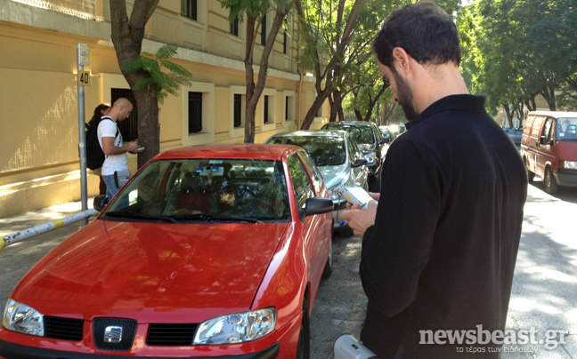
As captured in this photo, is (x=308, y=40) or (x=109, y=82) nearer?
(x=109, y=82)

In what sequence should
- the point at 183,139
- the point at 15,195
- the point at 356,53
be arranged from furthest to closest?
the point at 356,53 > the point at 183,139 > the point at 15,195

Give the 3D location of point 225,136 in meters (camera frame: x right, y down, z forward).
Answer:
(-2.04, -1.40, 17.52)

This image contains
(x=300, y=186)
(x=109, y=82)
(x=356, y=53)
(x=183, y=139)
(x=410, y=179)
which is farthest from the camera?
(x=356, y=53)

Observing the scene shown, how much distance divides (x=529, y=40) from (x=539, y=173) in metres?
17.1

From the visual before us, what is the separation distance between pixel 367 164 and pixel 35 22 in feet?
19.4

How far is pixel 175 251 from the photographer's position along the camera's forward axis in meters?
3.58

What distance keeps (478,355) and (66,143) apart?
9646 millimetres

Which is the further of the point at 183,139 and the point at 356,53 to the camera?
the point at 356,53

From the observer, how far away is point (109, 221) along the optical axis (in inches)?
167

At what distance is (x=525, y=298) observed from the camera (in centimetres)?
560

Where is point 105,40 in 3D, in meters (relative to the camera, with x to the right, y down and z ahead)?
(-3.50, -2.66, 10.30)

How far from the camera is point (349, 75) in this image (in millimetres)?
19875

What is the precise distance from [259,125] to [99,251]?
18.0m

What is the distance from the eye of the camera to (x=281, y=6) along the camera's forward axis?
34.1 ft

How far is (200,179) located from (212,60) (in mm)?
11124

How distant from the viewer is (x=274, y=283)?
10.6ft

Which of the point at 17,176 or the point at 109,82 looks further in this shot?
the point at 109,82

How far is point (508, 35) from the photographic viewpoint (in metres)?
31.7

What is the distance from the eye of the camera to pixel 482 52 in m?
37.8

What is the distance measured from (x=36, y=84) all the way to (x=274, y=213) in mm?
6528

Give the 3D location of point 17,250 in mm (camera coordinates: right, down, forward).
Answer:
(-3428, 895, 6820)

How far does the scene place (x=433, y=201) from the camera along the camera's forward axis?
136 centimetres
